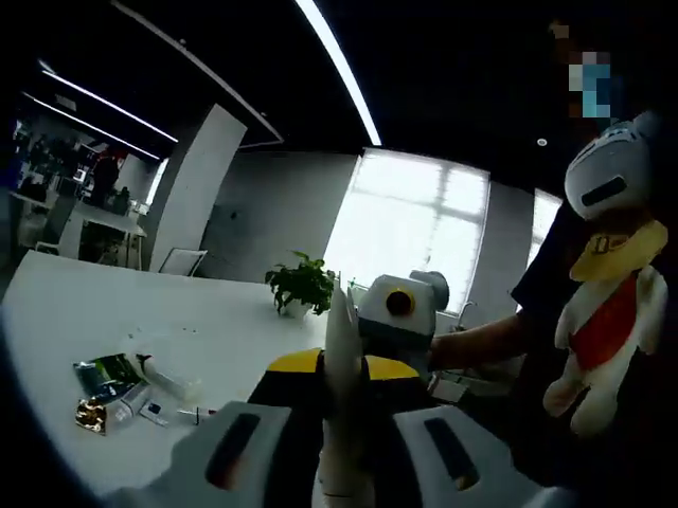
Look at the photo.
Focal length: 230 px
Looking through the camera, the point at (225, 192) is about 3.55 metres away.
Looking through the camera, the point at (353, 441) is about 0.07 metres away.
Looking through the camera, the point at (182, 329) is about 0.53 metres away.
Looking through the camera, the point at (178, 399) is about 0.27 metres away.
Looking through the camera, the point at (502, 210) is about 2.14 metres away.
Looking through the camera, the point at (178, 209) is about 2.21 metres away.
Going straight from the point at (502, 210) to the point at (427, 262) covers 1.17 metres.
